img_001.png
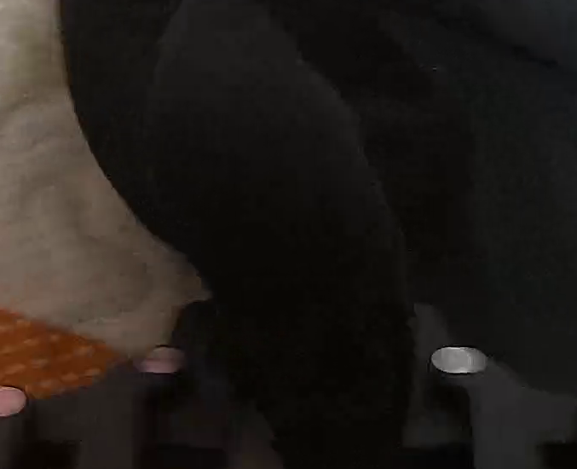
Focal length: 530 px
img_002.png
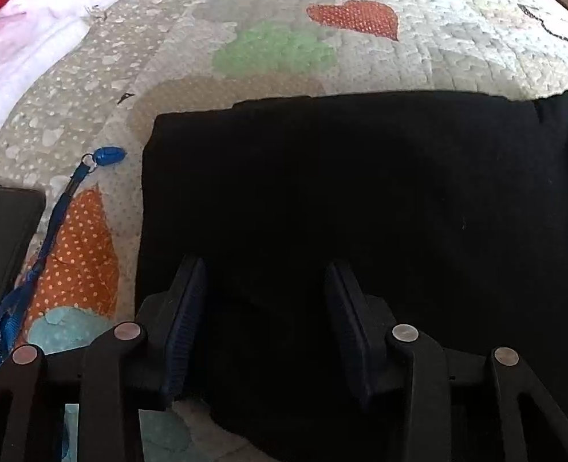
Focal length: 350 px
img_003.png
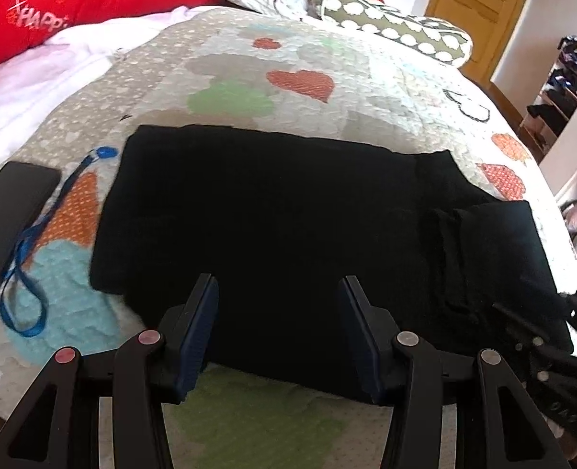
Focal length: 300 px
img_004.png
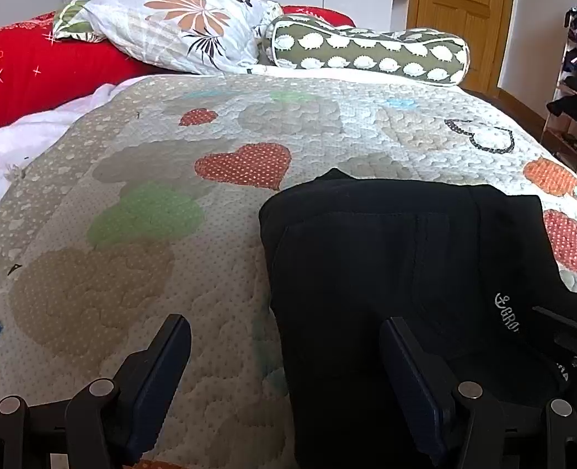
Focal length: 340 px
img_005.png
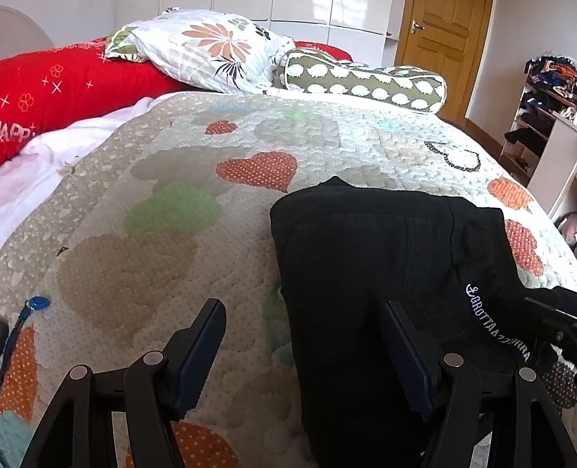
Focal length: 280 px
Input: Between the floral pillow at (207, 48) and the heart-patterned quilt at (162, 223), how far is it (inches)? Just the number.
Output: 18.7
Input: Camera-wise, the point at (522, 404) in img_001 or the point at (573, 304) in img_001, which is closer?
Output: point at (522, 404) in img_001
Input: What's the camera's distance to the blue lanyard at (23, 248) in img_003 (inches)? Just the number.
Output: 5.7
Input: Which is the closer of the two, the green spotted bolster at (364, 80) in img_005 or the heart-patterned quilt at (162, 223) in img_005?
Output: heart-patterned quilt
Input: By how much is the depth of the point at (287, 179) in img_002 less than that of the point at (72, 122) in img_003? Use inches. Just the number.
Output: 3.9
